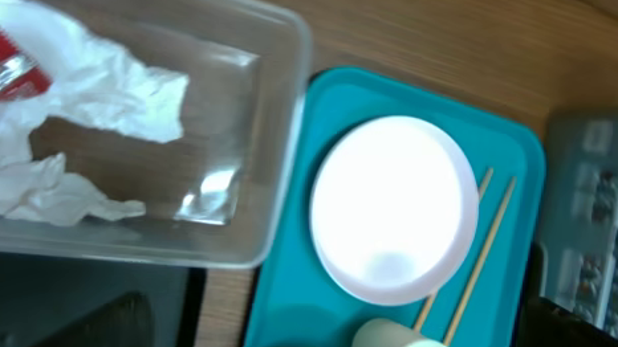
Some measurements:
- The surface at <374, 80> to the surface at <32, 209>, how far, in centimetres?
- About 29.5 cm.
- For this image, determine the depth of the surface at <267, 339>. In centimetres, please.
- Approximately 40.7 cm.
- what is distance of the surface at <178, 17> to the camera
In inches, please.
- It's 14.2 in away.
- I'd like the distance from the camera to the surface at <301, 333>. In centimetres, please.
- That's 41.7 cm.
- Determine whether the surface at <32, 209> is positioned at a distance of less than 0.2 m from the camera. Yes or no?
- No.
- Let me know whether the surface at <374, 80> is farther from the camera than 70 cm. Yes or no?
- No.
